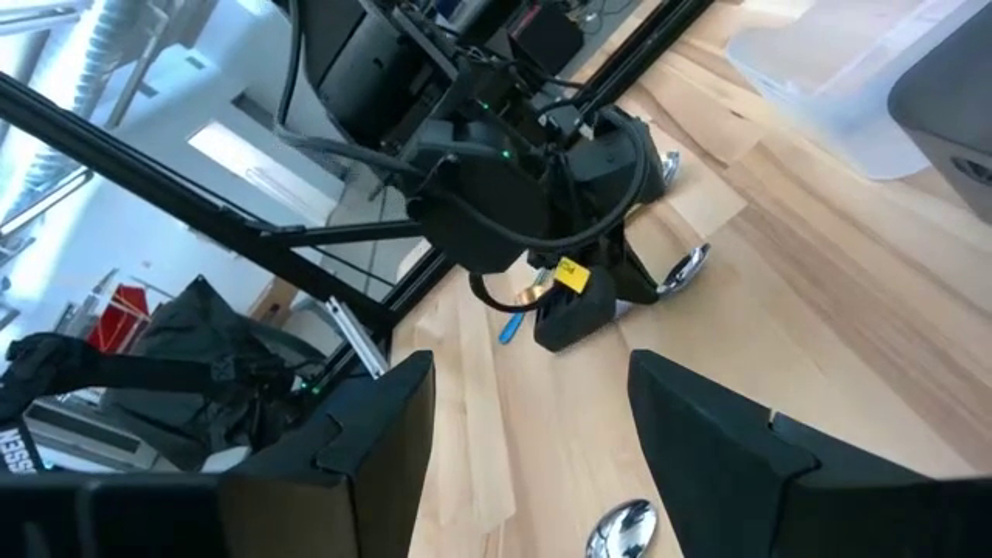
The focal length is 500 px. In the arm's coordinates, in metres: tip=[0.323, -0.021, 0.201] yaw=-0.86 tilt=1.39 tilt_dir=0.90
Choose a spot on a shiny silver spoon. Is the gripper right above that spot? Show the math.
Shiny silver spoon: pixel (622, 535)
Where the gripper would land: below the image
Offset right in the image ≈ -0.115 m
Offset up in the image ≈ 0.079 m
Image right, in the arm's axes = (cos(yaw), sin(yaw)) = (cos(-0.86), sin(-0.86)) = (0.652, -0.758)
Image up, in the arm's axes = (-sin(yaw), cos(yaw)) = (0.758, 0.652)
Move = offset right × image right + offset up × image up = -0.115 × (0.652, -0.758) + 0.079 × (0.758, 0.652) = (-0.015, 0.139) m
New position = tip + move = (0.323, -0.021) + (-0.015, 0.139) = (0.308, 0.118) m
Length of the move = √((-0.015)² + 0.139²) = 0.140 m
Lined up (within 0.02 m)? 0.140 ≥ 0.02, so no
